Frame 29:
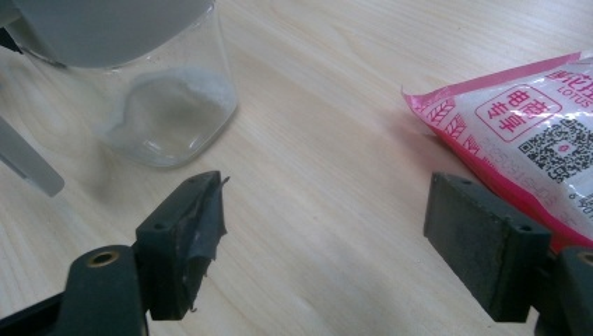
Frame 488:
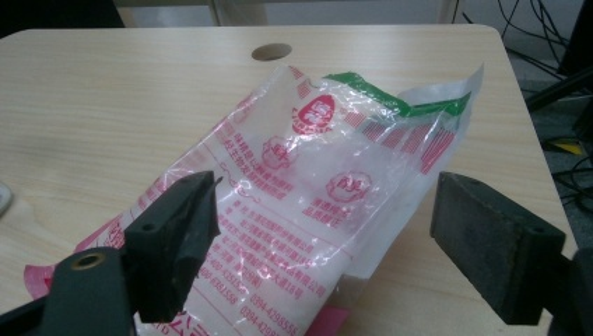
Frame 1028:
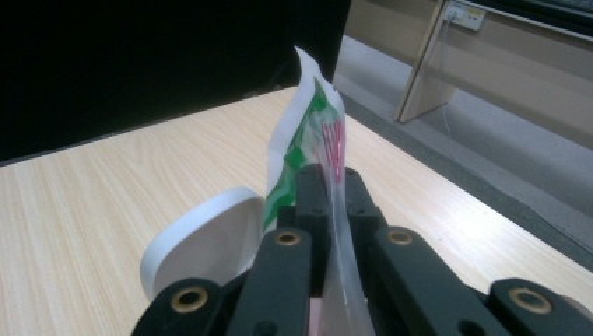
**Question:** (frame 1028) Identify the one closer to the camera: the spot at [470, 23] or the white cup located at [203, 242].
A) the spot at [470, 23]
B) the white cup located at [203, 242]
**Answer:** B)

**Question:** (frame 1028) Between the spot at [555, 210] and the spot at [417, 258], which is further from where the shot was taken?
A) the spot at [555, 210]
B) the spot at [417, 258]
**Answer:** A)

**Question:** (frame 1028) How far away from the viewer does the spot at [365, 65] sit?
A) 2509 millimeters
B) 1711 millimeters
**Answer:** A)

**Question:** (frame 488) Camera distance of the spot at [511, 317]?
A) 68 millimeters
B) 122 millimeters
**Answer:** A)

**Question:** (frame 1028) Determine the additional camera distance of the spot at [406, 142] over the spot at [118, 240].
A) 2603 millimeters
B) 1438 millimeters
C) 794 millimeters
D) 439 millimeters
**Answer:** B)

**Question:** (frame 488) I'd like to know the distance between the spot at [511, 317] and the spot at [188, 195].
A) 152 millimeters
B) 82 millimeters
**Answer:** B)

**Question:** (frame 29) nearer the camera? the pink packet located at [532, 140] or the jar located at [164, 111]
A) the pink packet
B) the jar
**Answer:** A)

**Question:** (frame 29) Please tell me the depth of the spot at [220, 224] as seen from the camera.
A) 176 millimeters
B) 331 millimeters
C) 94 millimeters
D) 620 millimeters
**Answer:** C)

